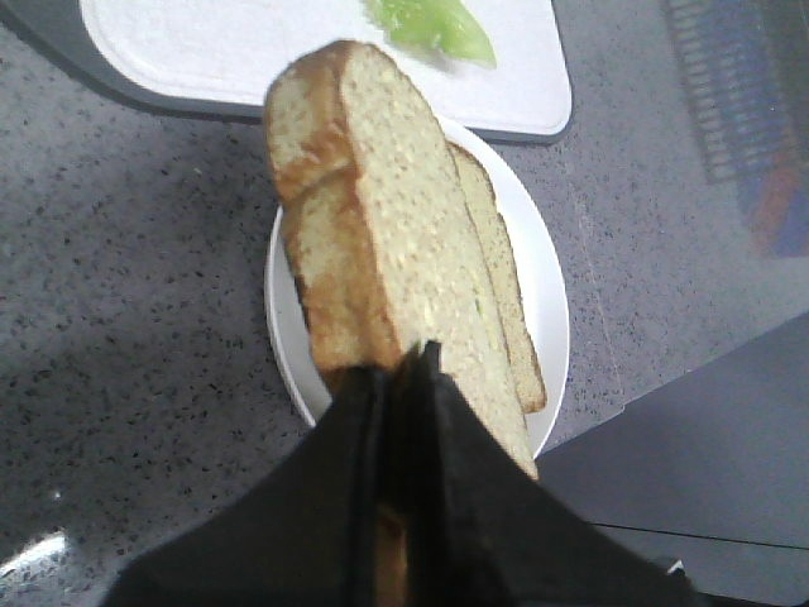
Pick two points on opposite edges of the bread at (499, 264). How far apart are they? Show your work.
Actual size ~ 13.8 cm
Edges: (468, 151), (539, 410)
Apparent size = sqrt((539 - 468)**2 + (410 - 151)**2) = 269 px
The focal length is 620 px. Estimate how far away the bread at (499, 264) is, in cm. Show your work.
Depth = focal length * actual size / apparent size = 620 * 13.8 / 269 = 31.8 cm
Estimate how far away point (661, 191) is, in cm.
49.6
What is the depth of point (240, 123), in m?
0.26
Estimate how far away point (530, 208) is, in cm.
34.7
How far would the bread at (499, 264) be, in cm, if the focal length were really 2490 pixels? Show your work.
Depth = focal length * actual size / apparent size = 2490 * 13.8 / 269 = 127.7 cm
